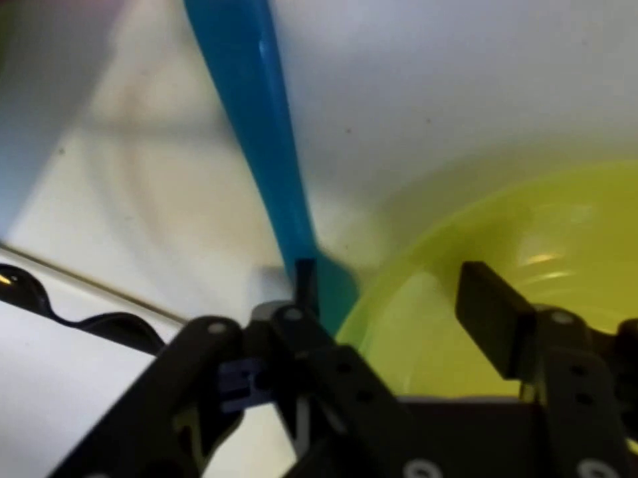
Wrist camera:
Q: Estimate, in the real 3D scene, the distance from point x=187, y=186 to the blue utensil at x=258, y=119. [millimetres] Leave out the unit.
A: 34
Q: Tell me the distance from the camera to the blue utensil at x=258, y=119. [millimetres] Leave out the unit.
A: 151
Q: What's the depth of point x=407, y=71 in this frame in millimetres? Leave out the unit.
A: 148
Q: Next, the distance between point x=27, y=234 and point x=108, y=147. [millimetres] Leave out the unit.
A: 46
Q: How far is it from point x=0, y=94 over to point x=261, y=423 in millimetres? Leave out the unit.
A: 153
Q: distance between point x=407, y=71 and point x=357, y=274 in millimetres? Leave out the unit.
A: 71
